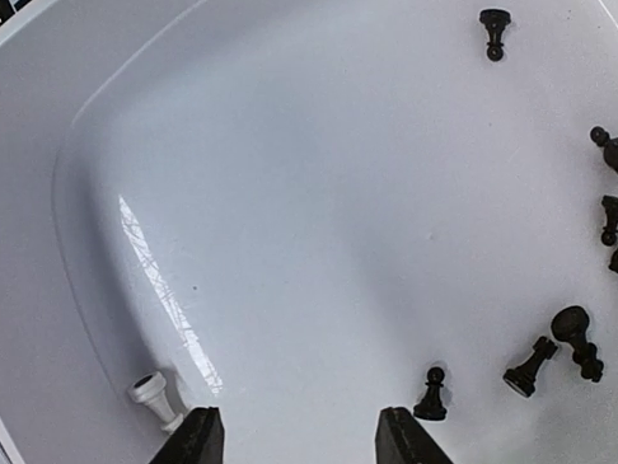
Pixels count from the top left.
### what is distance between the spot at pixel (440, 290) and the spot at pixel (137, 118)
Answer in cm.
~16.2 centimeters

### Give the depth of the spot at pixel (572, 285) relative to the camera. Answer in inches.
~7.3 inches

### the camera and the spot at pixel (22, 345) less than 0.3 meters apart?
yep

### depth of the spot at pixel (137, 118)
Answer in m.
~0.190 meters

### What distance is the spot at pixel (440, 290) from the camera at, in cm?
~18.8 centimeters

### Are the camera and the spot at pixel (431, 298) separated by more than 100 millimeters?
yep

